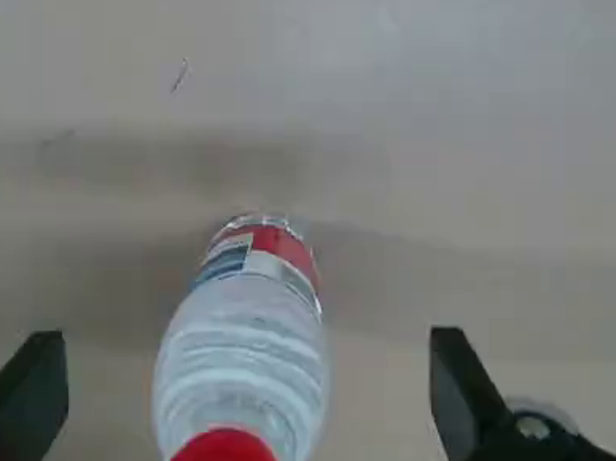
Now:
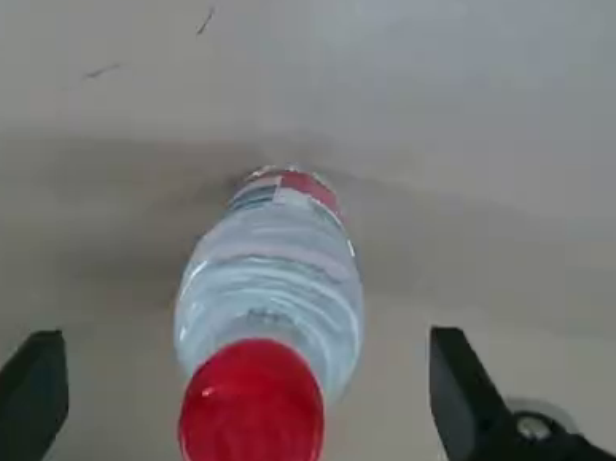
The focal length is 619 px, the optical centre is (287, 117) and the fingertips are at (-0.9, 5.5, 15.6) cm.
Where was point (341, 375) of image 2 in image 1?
[303, 453]
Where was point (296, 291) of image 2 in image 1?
[264, 372]
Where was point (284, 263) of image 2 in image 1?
[252, 344]
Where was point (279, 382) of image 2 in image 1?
out of view
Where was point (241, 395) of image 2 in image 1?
out of view
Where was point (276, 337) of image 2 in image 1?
[242, 424]
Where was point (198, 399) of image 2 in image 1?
out of view
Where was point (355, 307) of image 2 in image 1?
[320, 380]
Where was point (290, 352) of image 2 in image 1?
[254, 440]
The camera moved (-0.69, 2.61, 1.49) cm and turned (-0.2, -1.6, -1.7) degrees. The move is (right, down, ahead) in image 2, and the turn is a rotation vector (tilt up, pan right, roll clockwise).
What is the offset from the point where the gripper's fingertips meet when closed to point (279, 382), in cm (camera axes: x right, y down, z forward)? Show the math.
Same point in image 1: out of view, so can't triangulate
Estimated depth ≈ 14.0 cm
Right of the camera = (x - centre x) * depth / focal length = (279 - 287) * 14.0 / 619 = -0.2 cm
Down from the camera = (y - centre y) * depth / focal length = (382 - 117) * 14.0 / 619 = 6.0 cm
Offset = (right, down, depth) - fingertips = (-0.2, 6.0, 14.0) - (-0.9, 5.5, 15.6) = (0.7, 0.5, -1.6) cm
If I closed now, would that point be between the fingertips? yes
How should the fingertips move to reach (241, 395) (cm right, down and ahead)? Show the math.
Same point in image 1: out of view, so can't triangulate
Estimated depth ≈ 13.6 cm
Right of the camera = (x - centre x) * depth / focal length = (241 - 287) * 13.6 / 619 = -1.0 cm
Down from the camera = (y - centre y) * depth / focal length = (395 - 117) * 13.6 / 619 = 6.1 cm
Offset = (right, down, depth) - fingertips = (-1.0, 6.1, 13.6) - (-0.9, 5.5, 15.6) = (-0.1, 0.6, -2.0) cm
If I closed now, would that point be between the fingertips? yes
